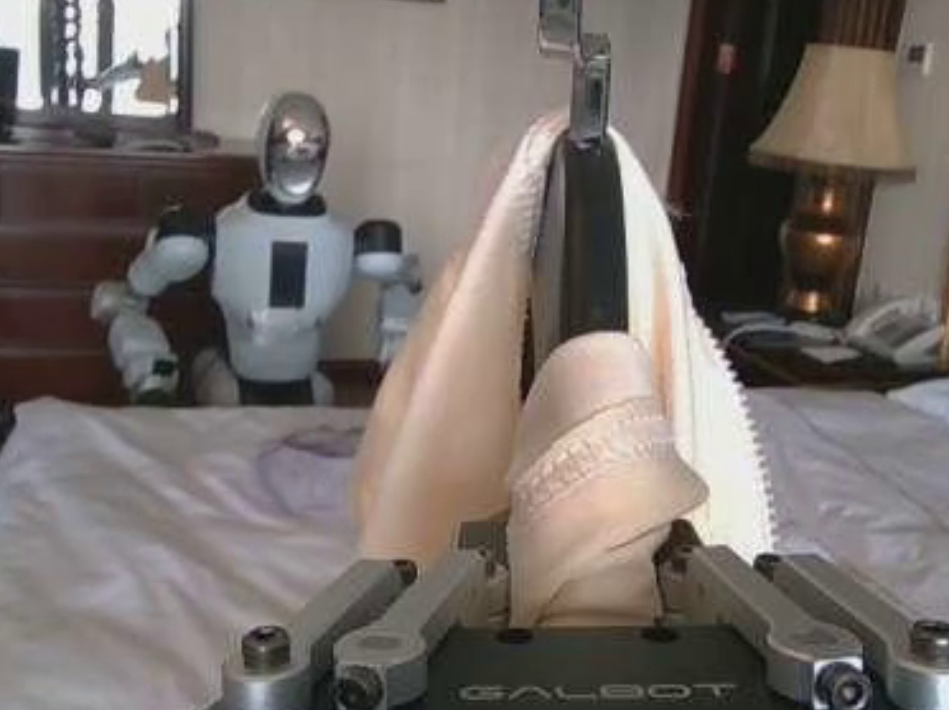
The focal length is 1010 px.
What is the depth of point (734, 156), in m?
3.86
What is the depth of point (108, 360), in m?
2.96
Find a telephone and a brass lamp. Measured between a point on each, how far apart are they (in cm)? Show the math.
Telephone: pixel (901, 329), depth ≈ 244.6 cm
Brass lamp: pixel (833, 133), depth ≈ 252.8 cm
Difference in the image plane ≈ 51.4 cm
Depth difference = 252.8 - 244.6 = 8.2 cm
Straight-line distance = sqrt(difference in the image plane^2 + depth difference^2) = sqrt(51.4^2 + 8.2^2) = 52.0 cm
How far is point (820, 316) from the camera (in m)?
2.72
